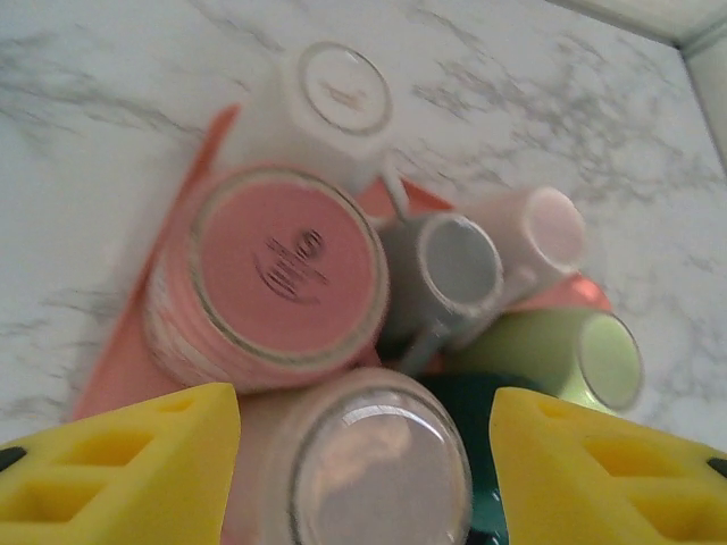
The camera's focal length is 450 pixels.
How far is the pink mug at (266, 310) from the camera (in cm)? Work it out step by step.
Physical span ≈ 7.9 cm
Edge pixels: (266, 167), (266, 388)
Span in pixels = 388 - 167 = 221 px
Depth = focal length × physical span / span in pixels = 450 × 7.9 / 221 = 16.1 cm
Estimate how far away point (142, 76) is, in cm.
27.6
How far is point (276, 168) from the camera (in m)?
0.166
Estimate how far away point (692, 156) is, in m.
0.612
